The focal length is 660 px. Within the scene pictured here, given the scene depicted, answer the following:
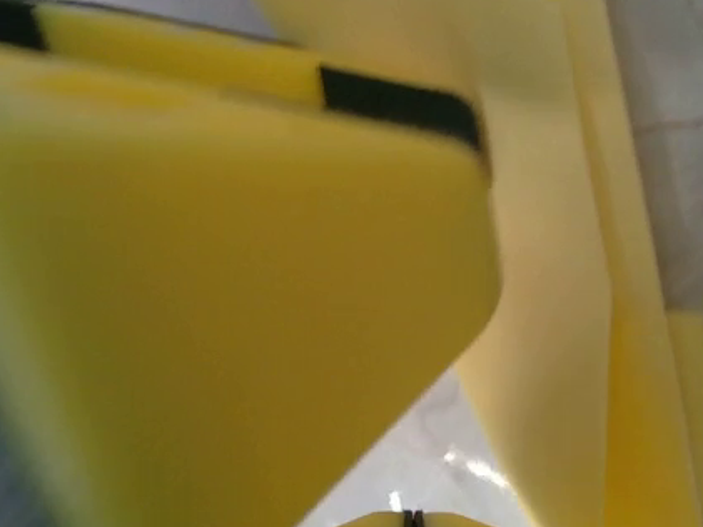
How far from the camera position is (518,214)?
0.299ft

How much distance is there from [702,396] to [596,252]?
0.022m

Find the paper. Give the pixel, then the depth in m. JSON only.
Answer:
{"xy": [578, 229], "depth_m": 0.084}

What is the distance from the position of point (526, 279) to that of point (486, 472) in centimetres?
4.2

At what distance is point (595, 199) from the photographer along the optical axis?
8.1cm

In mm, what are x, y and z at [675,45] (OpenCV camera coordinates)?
(35, -24, 69)

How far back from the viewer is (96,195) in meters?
0.034

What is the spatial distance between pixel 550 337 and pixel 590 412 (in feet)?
0.039

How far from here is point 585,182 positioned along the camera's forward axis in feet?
0.268

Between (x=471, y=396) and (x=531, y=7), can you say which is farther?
(x=471, y=396)

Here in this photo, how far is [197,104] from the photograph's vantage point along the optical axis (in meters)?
0.047

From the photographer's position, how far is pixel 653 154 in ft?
0.244

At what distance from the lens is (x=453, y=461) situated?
0.398 ft

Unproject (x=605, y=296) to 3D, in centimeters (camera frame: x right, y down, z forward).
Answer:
(3.3, 0.4, 8.3)

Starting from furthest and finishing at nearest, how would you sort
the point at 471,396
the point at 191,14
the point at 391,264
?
the point at 191,14 > the point at 471,396 > the point at 391,264

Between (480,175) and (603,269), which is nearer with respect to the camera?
(480,175)

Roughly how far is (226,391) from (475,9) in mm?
67

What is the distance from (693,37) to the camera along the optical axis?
67 millimetres
